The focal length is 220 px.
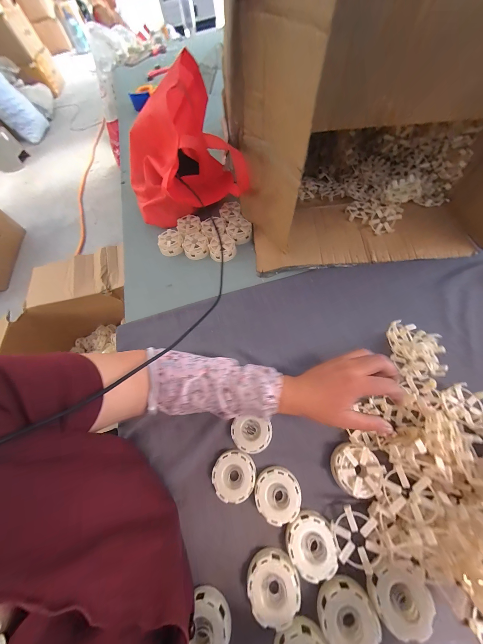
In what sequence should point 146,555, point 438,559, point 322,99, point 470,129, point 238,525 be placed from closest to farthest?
point 146,555 < point 438,559 < point 238,525 < point 322,99 < point 470,129

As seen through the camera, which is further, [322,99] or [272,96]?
[322,99]

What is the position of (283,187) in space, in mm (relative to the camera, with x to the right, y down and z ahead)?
(75, -238, 387)

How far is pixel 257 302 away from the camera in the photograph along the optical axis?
0.47 meters

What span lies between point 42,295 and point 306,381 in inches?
50.48

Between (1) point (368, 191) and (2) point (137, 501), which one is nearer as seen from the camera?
(2) point (137, 501)

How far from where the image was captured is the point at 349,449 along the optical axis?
32.5cm

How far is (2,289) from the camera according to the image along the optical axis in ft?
5.28

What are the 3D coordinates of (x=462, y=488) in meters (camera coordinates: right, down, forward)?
(0.297, 0.224, 0.294)

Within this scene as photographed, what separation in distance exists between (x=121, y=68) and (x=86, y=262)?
1.48 metres

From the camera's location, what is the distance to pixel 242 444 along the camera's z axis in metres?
0.35

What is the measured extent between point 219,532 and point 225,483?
2.76 inches

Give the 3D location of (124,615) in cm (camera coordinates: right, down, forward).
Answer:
(-9.6, 24.0, 17.9)

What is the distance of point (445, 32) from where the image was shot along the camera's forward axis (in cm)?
33.5

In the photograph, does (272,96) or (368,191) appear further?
(368,191)

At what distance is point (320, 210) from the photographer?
0.56 meters

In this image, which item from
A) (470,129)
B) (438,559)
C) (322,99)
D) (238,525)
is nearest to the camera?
(438,559)

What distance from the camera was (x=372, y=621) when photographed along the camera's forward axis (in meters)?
0.26

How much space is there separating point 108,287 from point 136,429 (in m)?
0.77

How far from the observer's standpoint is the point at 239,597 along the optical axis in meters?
0.29

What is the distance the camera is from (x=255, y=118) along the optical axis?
37.5 centimetres

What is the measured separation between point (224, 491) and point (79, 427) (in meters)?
0.22

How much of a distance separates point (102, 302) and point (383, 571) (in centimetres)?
116.6
